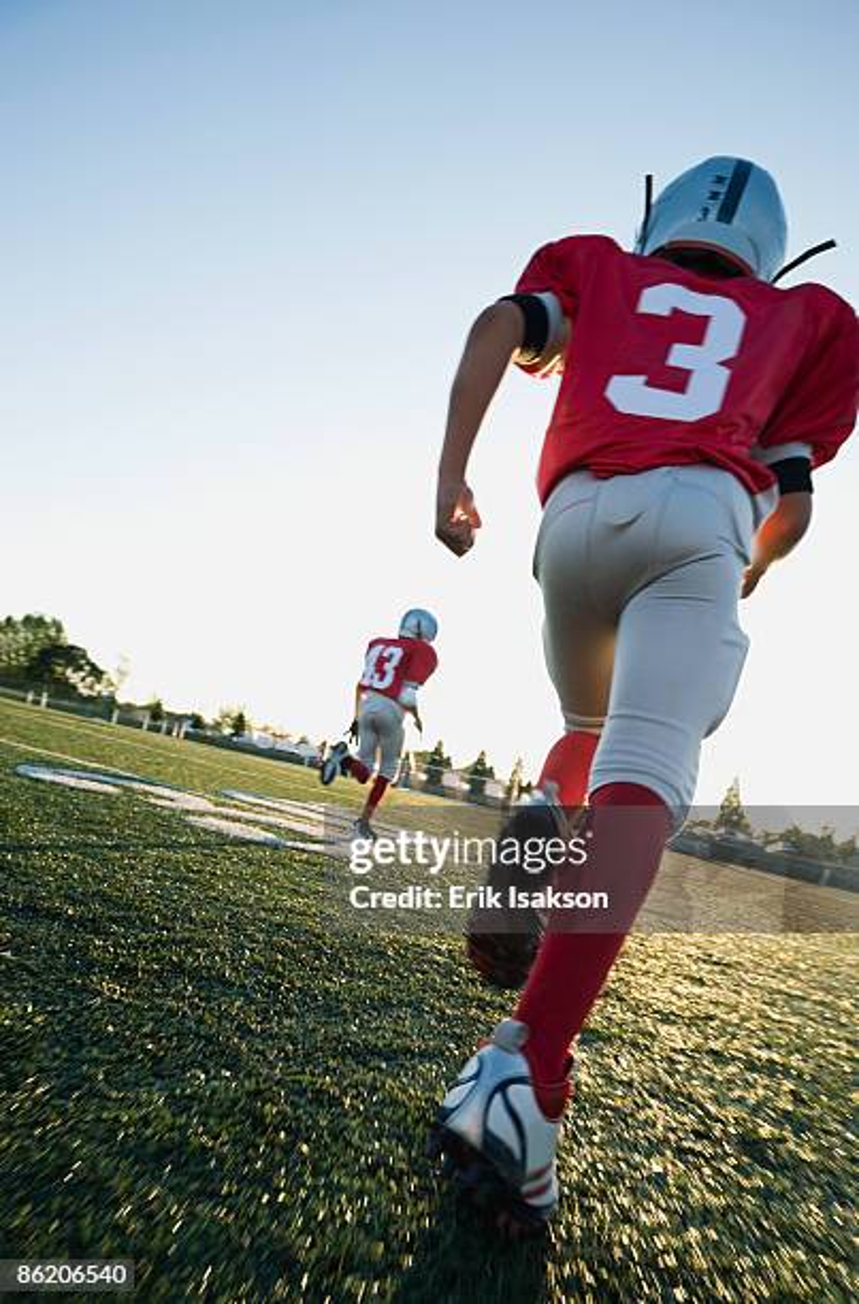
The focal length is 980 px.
(1) Width across the white cleat near (501, 1134), please. Answer in a sentence.
Solution: Measured across, the white cleat near (501, 1134) comes to 4.4 inches.
(2) How much is the distance from the red sock near (589, 951) to the white cleat near (501, 1134)? Reply in plain English.
Solution: Straight-line distance, the red sock near (589, 951) to the white cleat near (501, 1134): 7.0 inches.
(3) Distance of the white cleat near (501, 1134) from the lens? Answer in a sentence.
Solution: From the lens, the white cleat near (501, 1134) is about 32.6 inches away.
